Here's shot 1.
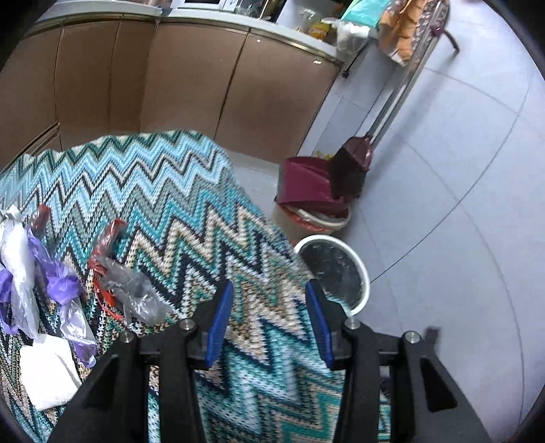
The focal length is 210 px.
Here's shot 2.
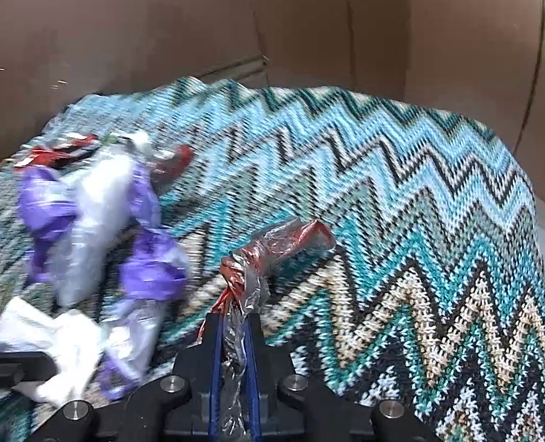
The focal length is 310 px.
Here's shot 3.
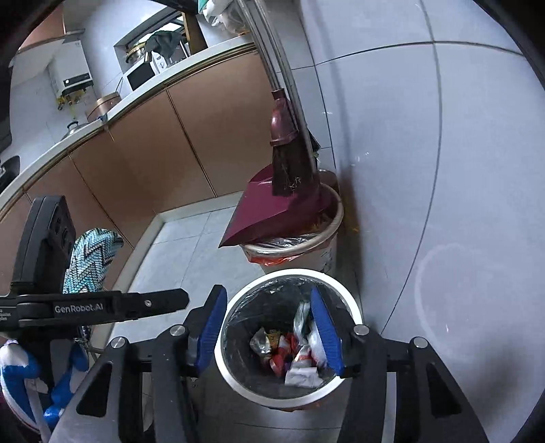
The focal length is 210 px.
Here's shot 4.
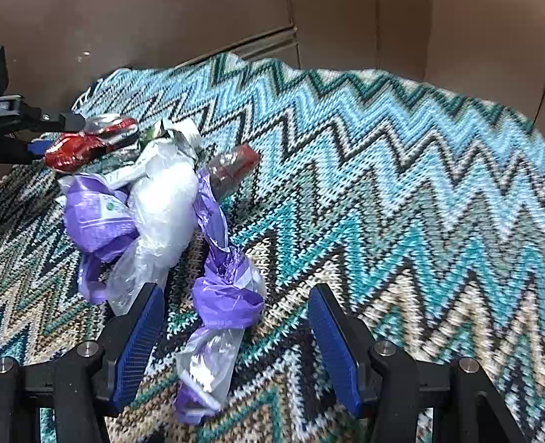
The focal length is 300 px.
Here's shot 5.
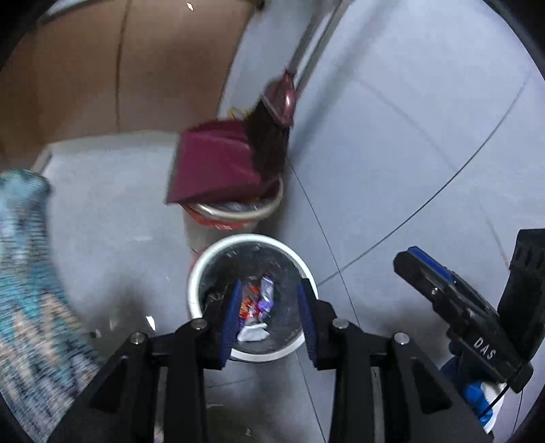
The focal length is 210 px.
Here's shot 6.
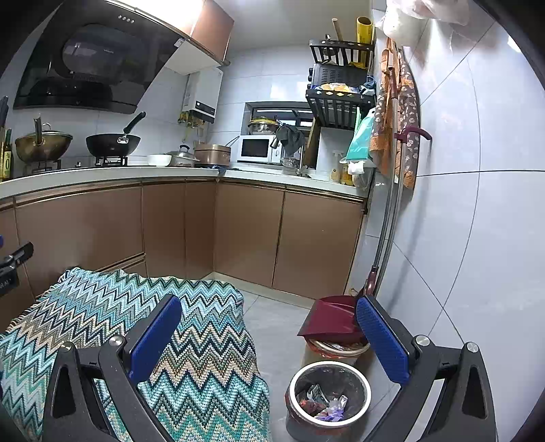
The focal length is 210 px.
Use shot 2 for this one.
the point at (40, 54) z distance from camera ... 33.7 cm
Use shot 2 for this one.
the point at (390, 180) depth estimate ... 21.2 cm
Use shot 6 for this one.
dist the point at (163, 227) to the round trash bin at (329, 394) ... 101.4 cm
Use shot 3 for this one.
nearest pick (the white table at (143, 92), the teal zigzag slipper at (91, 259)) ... the teal zigzag slipper
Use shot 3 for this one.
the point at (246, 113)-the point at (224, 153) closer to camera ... the point at (246, 113)
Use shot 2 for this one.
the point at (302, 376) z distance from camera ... 7.8 cm
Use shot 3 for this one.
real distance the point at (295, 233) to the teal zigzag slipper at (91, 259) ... 41.3 cm
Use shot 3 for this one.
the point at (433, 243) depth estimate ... 13.6 cm
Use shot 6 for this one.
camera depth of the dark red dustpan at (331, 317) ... 77.1 cm
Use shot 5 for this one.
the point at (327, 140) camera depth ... 42.8 cm
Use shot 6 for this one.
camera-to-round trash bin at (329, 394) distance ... 56.0 cm
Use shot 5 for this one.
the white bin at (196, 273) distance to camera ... 34.7 cm
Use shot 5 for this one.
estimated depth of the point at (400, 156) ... 27.1 cm
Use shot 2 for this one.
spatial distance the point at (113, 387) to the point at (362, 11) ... 92.6 cm
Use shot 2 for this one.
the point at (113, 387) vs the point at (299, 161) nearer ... the point at (113, 387)
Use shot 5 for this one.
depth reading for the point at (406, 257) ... 12.2 cm
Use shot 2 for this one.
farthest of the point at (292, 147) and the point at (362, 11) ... the point at (362, 11)
